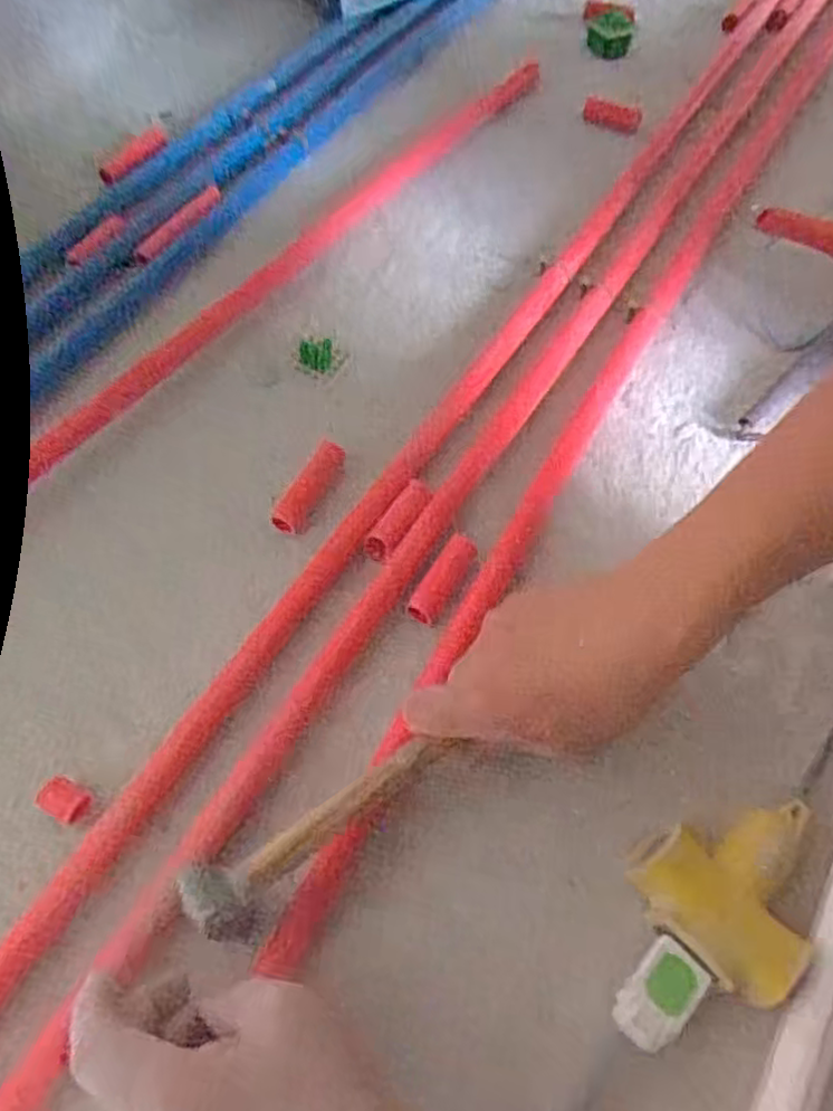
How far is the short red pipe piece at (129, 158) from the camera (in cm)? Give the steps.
Opposite edges: (100, 178), (166, 129)
Real span ~ 7.2 cm
Span in pixels = sqrt((166 - 100)**2 + (178 - 129)**2) = 82 px
Focal length ~ 760 px
Depth = focal length * real span / span in pixels = 760 * 7.2 / 82 = 66.7 cm
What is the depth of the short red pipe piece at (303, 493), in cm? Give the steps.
Opposite edges: (339, 445), (279, 532)
Real span ~ 7.0 cm
Span in pixels = sqrt((339 - 279)**2 + (532 - 445)**2) = 106 px
Depth = focal length * real span / span in pixels = 760 * 7.0 / 106 = 50.2 cm
